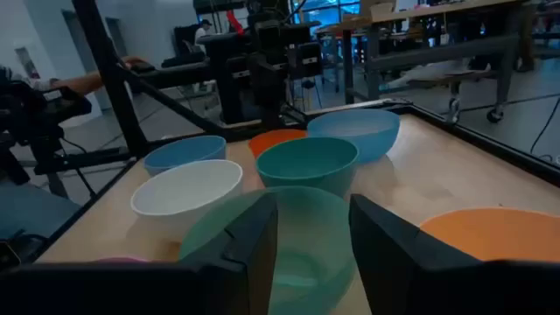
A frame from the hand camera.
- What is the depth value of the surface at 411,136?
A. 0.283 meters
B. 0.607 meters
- B.
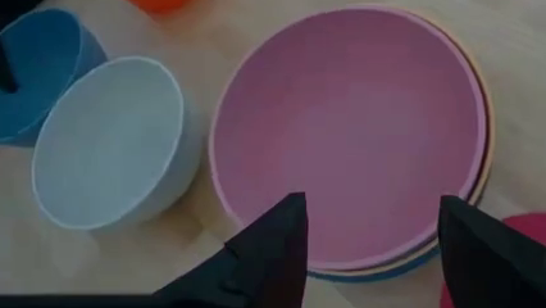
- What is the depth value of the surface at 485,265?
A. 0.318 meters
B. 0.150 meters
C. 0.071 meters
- C.
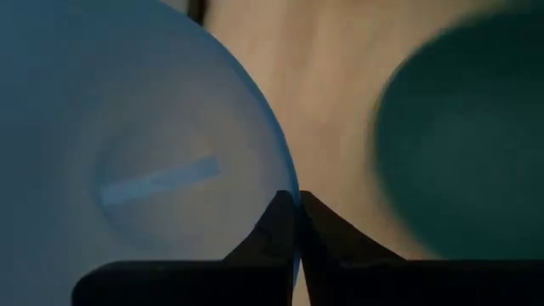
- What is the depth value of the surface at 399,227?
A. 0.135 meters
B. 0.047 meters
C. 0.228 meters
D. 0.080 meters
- C.
